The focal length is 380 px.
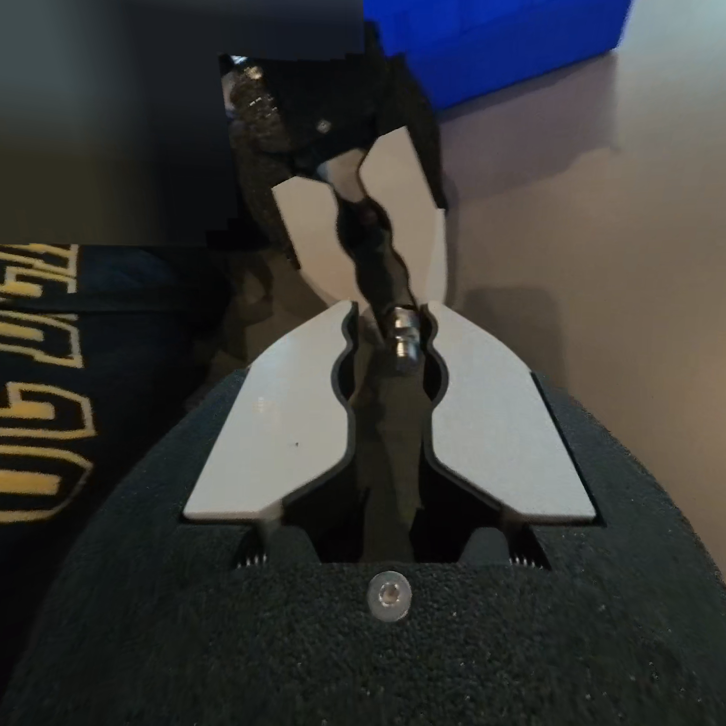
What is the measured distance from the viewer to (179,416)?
0.201 meters

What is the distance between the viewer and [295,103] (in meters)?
0.164

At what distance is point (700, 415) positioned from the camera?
143 mm

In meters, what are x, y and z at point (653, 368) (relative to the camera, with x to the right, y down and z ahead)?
(0.128, 0.002, 0.157)

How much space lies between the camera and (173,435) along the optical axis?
8.0cm

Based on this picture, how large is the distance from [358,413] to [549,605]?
0.473 ft

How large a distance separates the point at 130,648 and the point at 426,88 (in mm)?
369

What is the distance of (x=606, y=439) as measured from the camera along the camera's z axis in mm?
72

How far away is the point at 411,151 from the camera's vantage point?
160mm

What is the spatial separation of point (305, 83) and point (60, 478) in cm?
17.9

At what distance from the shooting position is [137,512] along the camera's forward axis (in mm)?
67

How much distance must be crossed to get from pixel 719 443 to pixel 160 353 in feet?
0.767

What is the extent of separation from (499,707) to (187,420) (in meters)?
0.071

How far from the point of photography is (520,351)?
0.180 meters

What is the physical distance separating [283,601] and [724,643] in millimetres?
56

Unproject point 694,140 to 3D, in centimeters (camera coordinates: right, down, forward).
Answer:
(21.1, -14.2, 21.4)

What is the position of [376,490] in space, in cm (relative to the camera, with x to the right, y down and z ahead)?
(0.7, 5.4, 16.8)

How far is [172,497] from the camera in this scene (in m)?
0.069
